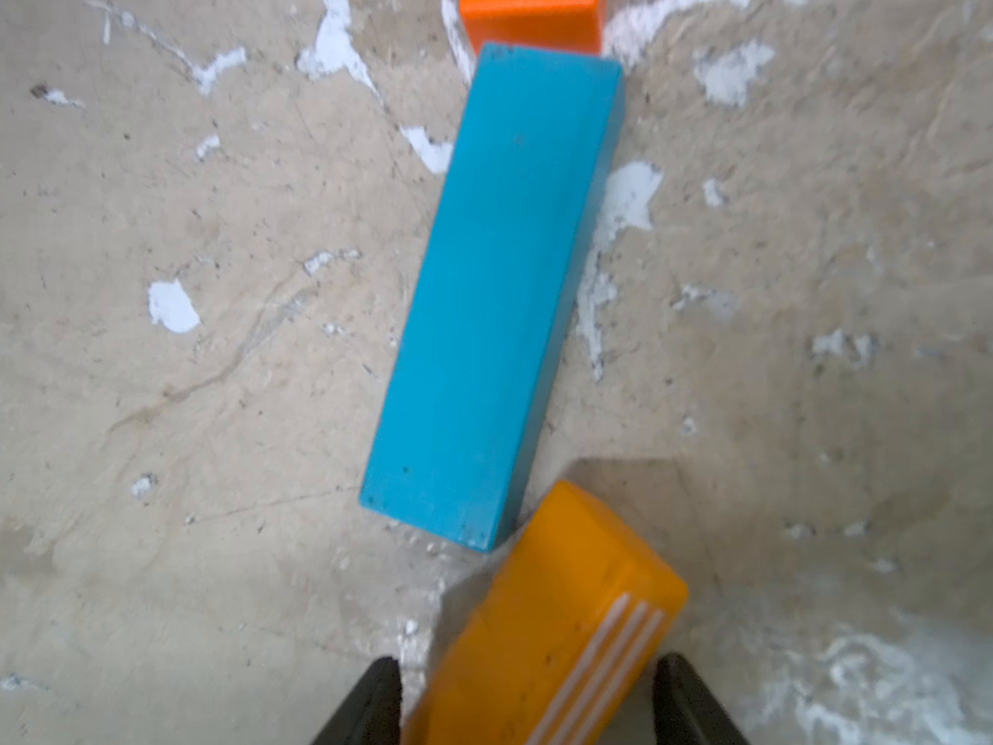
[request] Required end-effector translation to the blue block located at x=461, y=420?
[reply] 1.3 cm to the left, 4.2 cm up and 2.1 cm forward from the fingertips.
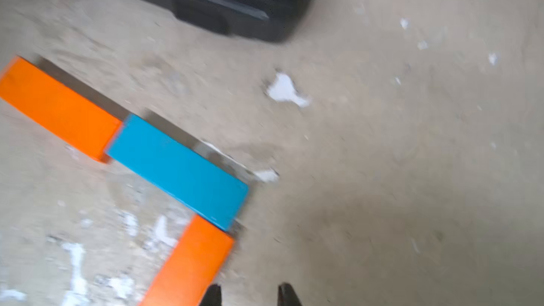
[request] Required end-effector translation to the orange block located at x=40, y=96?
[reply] 13.8 cm to the left, 4.6 cm up and 10.2 cm forward from the fingertips.
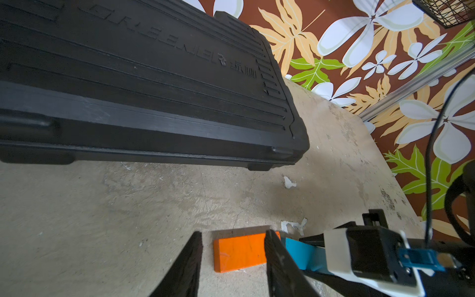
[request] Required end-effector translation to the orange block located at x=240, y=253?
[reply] 0.4 cm to the right, 9.2 cm down and 5.1 cm forward from the fingertips.
